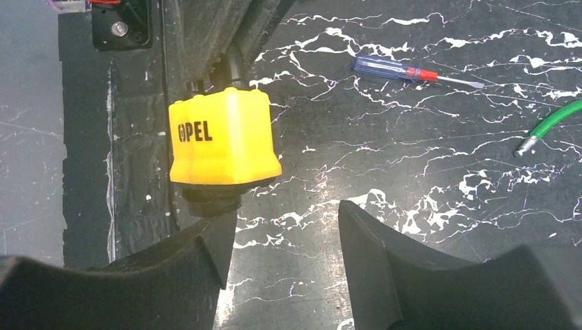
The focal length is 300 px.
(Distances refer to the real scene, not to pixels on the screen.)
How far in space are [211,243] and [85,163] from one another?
32.0 cm

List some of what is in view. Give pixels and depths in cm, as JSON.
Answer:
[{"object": "blue-handled screwdriver", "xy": [405, 71], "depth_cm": 36.1}, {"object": "yellow lock", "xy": [221, 141], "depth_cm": 10.7}]

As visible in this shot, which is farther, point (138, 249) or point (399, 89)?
point (399, 89)

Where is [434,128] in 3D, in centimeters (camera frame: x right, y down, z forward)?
(17.7, -4.9, 36.9)

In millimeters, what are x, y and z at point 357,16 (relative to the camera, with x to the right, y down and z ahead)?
(87, -198, 389)

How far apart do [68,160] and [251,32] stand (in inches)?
13.39

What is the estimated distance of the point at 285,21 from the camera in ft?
1.259

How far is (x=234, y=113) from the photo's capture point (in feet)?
0.345

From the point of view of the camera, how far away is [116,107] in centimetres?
35.8

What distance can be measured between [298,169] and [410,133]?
0.146 metres

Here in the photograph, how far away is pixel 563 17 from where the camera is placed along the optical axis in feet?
1.314

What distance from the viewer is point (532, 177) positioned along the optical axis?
1.194 ft

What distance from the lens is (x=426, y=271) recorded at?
0.066m

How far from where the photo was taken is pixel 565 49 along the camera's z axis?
1.290ft

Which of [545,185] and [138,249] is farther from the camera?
[545,185]

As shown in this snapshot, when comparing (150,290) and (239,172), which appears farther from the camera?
(239,172)

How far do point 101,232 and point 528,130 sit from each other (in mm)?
530

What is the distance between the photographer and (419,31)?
0.389 m
